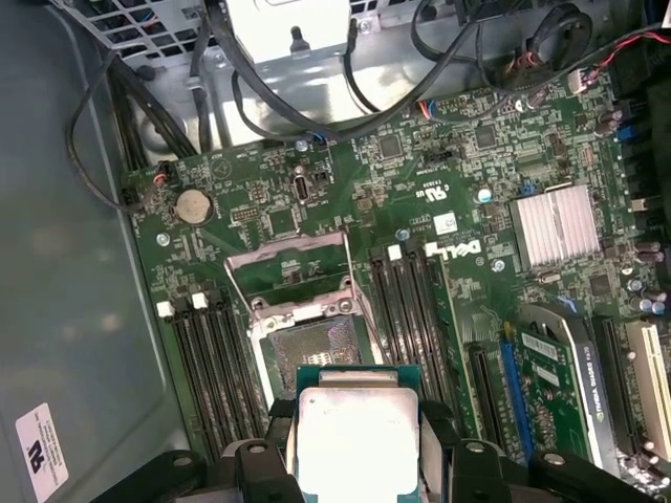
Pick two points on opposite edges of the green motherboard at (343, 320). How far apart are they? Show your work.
Actual span ≈ 30.3 cm
Endpoints: (169, 362), (639, 251)
Apparent span = √((639 − 169)² + (362 − 251)²) = 483 px
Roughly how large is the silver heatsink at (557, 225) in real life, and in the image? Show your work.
Actual span ≈ 4.8 cm
Endpoints: (516, 235), (593, 218)
Apparent span = √((593 − 516)² + (235 − 218)²) = 79 px
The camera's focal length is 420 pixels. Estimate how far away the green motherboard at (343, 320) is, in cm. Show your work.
Distance = focal length × actual span ÷ apparent span = 420 × 30.3 ÷ 483 = 26.3 cm
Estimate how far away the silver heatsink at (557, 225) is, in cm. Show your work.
Distance = focal length × actual span ÷ apparent span = 420 × 4.8 ÷ 79 = 25.5 cm
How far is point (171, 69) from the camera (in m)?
0.263
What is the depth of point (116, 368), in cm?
20.4
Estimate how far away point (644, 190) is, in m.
0.253
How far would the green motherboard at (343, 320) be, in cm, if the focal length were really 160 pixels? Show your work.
Distance = focal length × actual span ÷ apparent span = 160 × 30.3 ÷ 483 = 10.0 cm
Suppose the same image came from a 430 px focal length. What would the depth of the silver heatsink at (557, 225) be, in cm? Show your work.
Distance = focal length × actual span ÷ apparent span = 430 × 4.8 ÷ 79 = 26.1 cm
